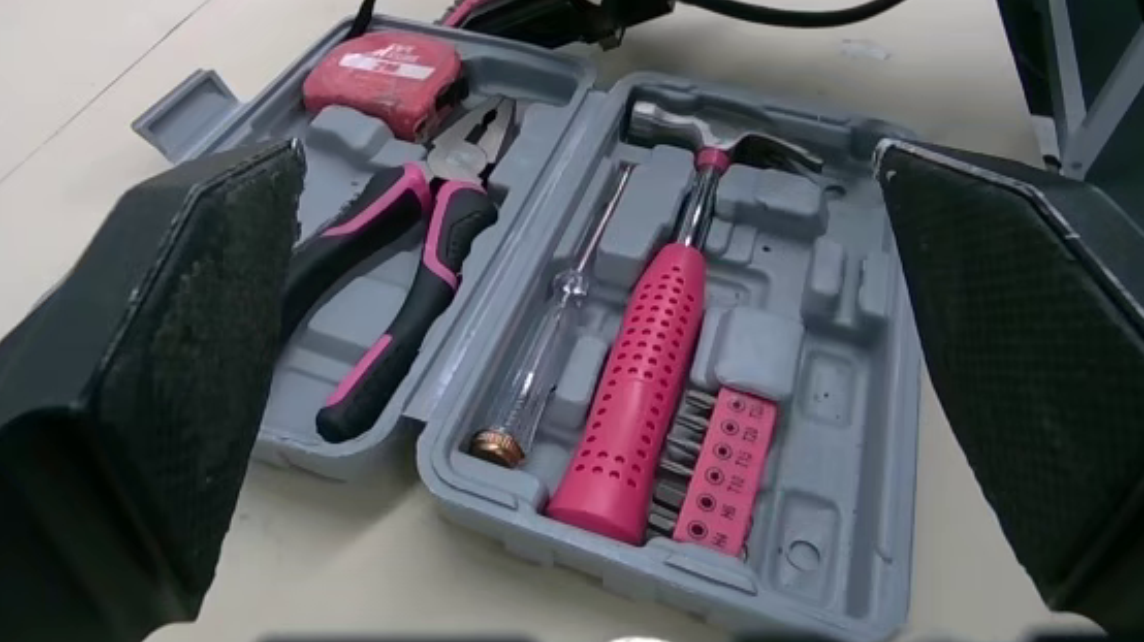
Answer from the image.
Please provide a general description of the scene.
An open grey plastic tool case lies on a pale surface, framed by the two dark jaws of a gripper. The case contains several tools, including pliers, a claw hammer, a tape measure, a clear-handled screwdriver and a strip of bits, many with pink or red parts. Some of its moulded compartments are empty.
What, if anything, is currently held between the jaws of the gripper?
Nothing; the jaws are open
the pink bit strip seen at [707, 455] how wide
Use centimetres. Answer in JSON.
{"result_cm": 1.6}
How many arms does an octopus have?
Eight arms
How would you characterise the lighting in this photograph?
Adequate and fairly even
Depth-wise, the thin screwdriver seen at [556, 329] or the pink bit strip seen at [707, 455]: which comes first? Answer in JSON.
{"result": "pink bit strip"}
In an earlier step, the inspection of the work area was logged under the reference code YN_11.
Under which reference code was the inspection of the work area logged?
The inspection was logged under the reference code YN_11.
